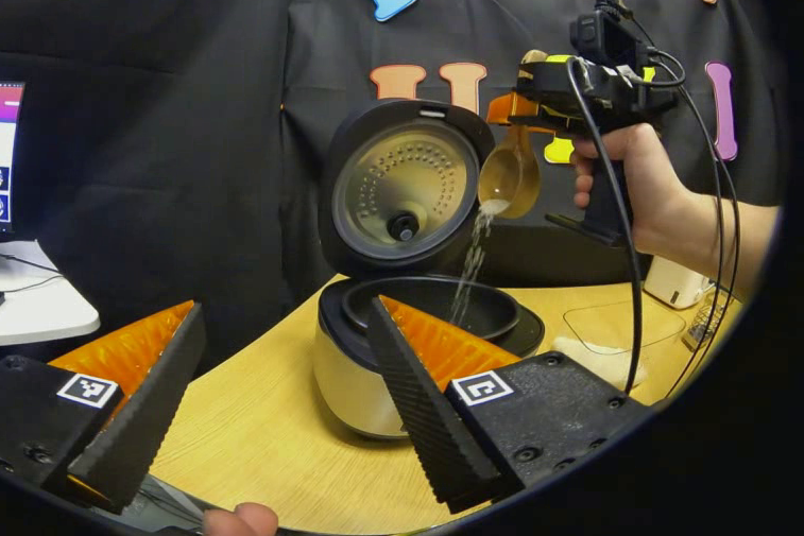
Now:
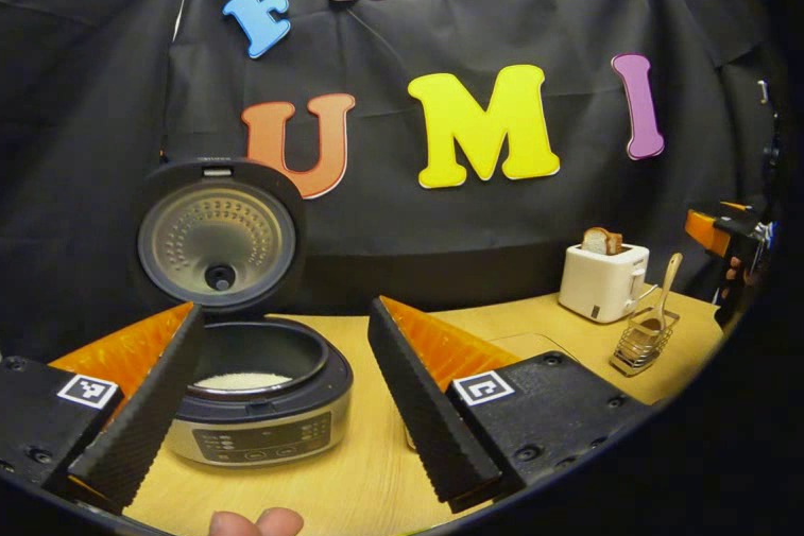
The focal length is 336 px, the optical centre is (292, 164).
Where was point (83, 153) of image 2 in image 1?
[202, 103]
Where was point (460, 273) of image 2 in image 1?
[568, 250]
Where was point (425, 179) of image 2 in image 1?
[550, 154]
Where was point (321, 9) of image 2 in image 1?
out of view
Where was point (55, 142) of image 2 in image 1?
[173, 90]
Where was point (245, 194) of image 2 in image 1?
[447, 140]
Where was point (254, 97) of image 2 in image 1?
[382, 58]
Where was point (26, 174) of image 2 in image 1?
[137, 121]
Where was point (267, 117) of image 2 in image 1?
[397, 78]
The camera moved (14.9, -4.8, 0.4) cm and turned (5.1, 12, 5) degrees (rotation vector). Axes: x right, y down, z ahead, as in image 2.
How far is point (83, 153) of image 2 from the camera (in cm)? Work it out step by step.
In image 1: (202, 103)
Lens distortion: too large to triangulate
Depth by eye ≈ 80.0 cm
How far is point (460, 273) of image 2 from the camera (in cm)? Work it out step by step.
In image 1: (568, 250)
Lens distortion: too large to triangulate
Depth by eye ≈ 64.6 cm
